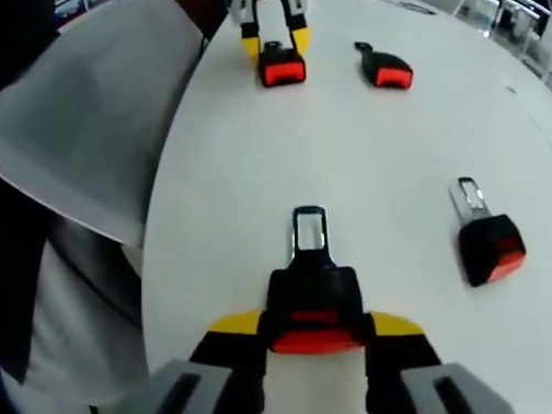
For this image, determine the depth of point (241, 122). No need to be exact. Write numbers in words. Twenty-two centimetres.
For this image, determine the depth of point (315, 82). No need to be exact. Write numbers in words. Twenty-four centimetres.
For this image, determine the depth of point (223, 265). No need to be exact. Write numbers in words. Fifteen centimetres.
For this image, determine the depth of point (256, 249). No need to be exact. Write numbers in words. Fifteen centimetres.
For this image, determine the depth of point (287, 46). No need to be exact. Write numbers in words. Thirty-one centimetres.
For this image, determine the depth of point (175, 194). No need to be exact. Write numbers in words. Eighteen centimetres.
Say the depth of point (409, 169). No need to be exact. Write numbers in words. Seventeen centimetres.
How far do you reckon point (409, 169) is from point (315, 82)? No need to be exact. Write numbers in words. Fifteen centimetres.
